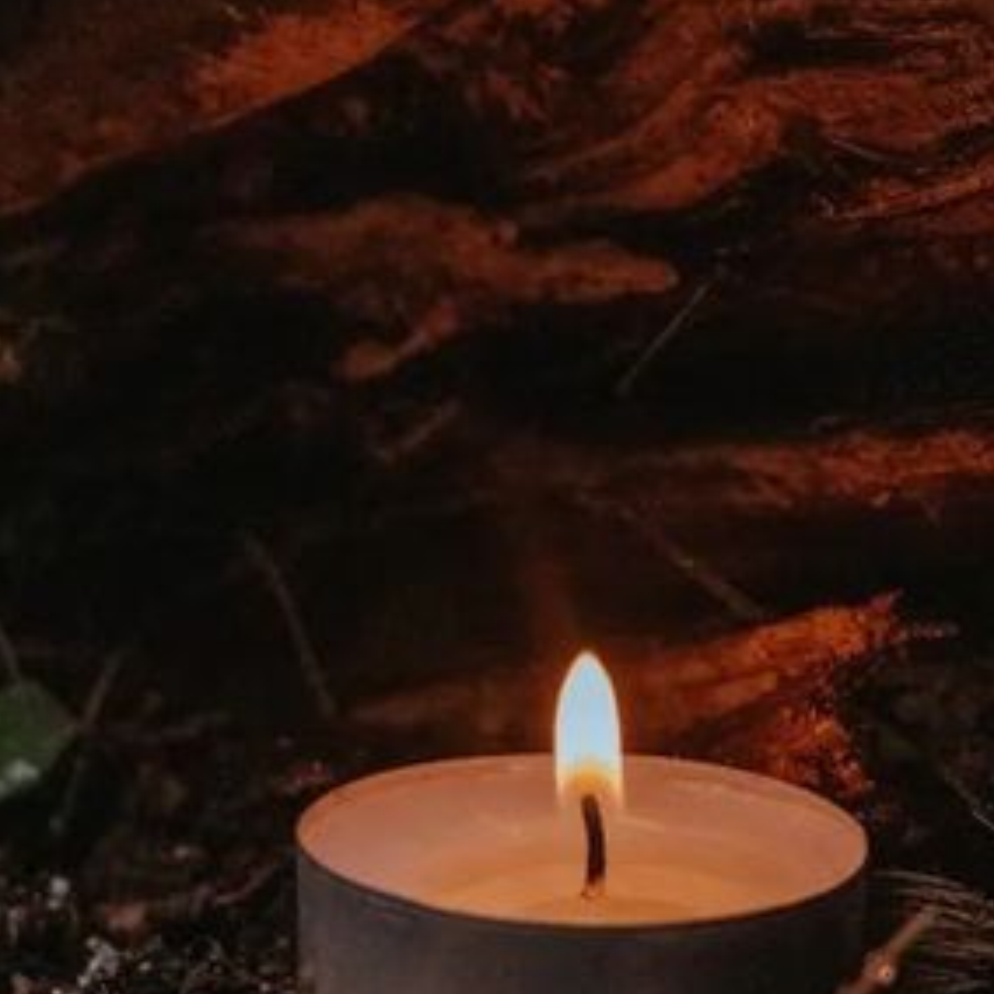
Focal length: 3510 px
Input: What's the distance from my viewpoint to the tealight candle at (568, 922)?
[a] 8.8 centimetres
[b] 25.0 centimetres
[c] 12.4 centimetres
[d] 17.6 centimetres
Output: b
